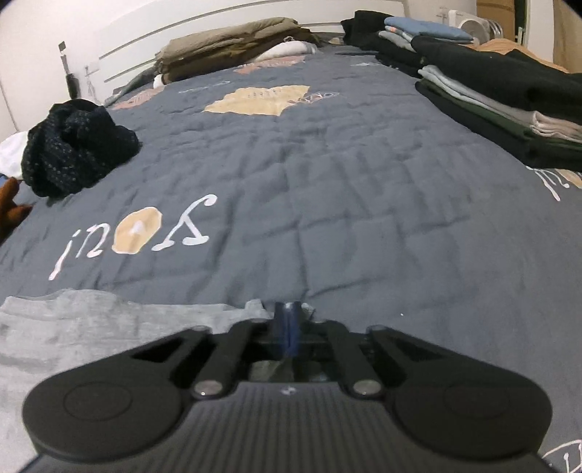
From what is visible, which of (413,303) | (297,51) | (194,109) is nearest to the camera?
(413,303)

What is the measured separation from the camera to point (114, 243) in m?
0.22

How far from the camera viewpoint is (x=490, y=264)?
15.1 centimetres

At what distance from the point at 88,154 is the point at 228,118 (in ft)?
0.82

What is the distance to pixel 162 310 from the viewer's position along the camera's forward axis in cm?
14.6

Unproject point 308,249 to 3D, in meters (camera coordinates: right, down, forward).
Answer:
(0.014, 0.004, 0.189)

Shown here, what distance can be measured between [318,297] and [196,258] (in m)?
0.10

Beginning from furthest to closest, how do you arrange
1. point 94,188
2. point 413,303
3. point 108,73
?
point 108,73
point 94,188
point 413,303

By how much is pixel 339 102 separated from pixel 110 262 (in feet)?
1.38

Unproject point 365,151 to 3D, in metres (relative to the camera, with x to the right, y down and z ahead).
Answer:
(0.083, -0.100, 0.275)

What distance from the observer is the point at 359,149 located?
28.2cm

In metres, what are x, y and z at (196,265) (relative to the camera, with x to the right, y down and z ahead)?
(-0.067, 0.016, 0.192)

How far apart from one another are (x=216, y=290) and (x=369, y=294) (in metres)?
0.10

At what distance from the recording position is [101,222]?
25.5cm

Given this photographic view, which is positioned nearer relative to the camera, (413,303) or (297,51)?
(413,303)

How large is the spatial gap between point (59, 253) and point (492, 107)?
576 mm

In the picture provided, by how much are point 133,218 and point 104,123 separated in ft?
0.73

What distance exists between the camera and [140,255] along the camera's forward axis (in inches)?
8.17

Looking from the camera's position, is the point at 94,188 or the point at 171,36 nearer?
the point at 94,188

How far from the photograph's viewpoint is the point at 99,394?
44 mm

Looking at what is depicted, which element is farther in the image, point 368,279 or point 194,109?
point 194,109

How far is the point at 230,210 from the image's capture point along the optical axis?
232 mm

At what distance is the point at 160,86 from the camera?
0.90 meters
